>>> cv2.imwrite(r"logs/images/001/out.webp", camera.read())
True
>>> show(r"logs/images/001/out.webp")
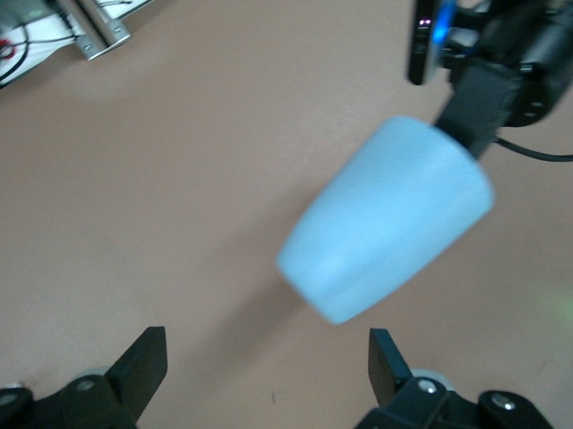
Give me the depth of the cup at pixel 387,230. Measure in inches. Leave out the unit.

9.2

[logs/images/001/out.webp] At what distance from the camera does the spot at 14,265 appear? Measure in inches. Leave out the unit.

21.5

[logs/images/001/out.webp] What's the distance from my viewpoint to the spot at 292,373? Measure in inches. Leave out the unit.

23.0

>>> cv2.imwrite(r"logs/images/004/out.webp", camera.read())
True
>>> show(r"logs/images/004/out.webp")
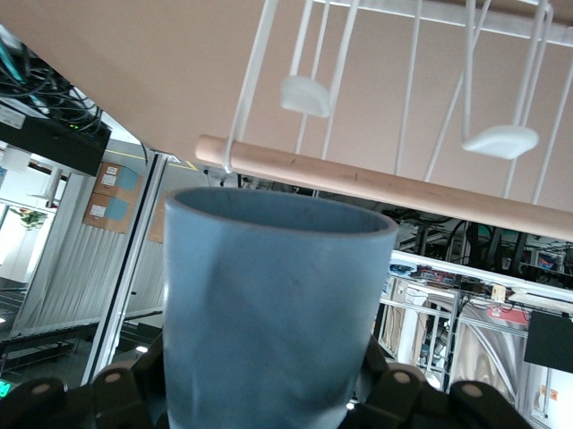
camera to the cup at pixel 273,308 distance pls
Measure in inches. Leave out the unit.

3.9

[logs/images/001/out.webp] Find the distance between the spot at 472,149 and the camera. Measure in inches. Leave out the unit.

10.0

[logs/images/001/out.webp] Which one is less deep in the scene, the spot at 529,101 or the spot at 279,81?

spot at 529,101

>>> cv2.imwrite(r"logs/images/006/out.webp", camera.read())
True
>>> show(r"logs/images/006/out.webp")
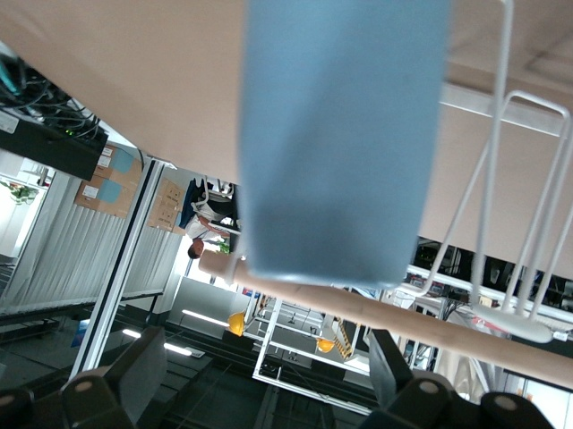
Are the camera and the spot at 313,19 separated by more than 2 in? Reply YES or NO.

YES

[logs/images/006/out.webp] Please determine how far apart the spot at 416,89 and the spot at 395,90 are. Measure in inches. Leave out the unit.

0.3

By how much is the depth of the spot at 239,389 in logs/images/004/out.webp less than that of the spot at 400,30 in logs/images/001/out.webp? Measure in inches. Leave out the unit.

21.9

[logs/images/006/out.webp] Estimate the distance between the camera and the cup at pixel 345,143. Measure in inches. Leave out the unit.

4.8

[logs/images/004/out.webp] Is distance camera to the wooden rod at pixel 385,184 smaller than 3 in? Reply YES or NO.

NO

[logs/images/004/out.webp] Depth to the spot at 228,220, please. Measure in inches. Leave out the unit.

3.8

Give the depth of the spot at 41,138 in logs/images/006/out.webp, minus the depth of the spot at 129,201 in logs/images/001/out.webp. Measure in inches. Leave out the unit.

4.7

